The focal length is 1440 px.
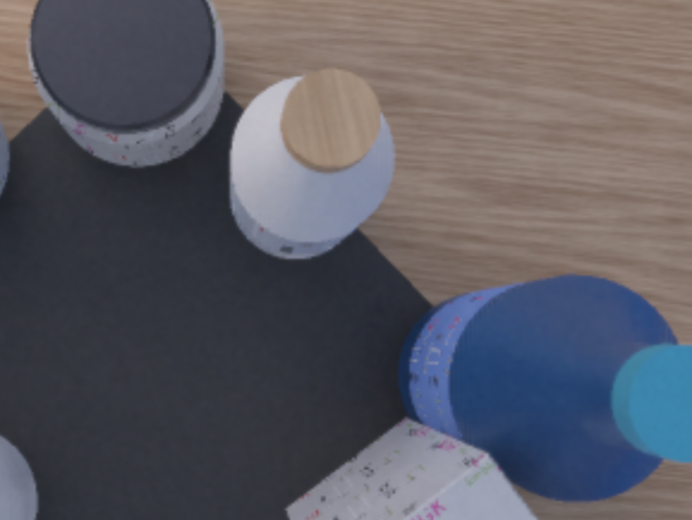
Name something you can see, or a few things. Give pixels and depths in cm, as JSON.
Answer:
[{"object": "jar", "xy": [128, 56], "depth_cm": 56.3}, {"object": "bottle", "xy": [568, 384], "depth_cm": 42.9}]

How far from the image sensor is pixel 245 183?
0.517 metres

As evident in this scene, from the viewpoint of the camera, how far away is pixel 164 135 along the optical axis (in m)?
0.582

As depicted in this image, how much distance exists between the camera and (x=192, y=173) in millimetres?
662

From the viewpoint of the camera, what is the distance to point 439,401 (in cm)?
54.1

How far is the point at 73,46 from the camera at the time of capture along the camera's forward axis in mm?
561
